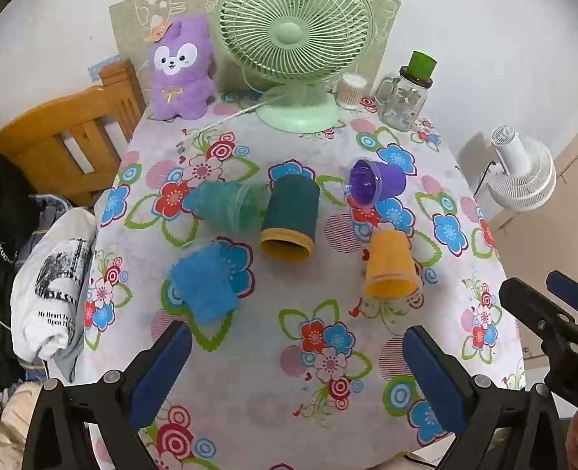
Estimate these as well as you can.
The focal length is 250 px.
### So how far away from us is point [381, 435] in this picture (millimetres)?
227

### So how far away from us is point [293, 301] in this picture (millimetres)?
309

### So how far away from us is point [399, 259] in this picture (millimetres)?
276

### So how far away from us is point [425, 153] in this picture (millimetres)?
476

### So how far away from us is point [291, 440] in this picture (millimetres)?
223

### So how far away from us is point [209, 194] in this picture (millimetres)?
309

